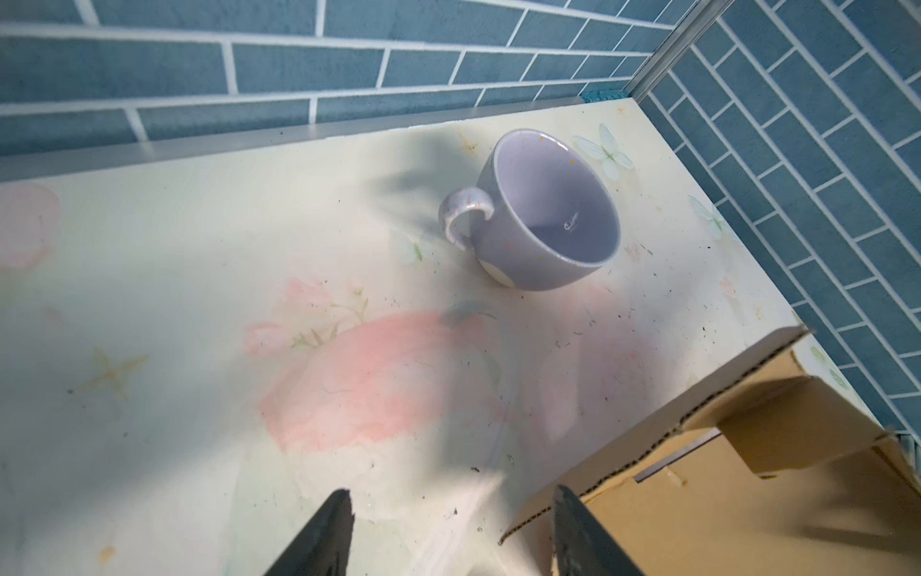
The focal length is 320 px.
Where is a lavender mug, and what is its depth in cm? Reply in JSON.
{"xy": [548, 190], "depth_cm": 30.0}
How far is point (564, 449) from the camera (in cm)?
25.1
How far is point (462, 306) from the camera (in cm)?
26.1
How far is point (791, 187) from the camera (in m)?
0.55
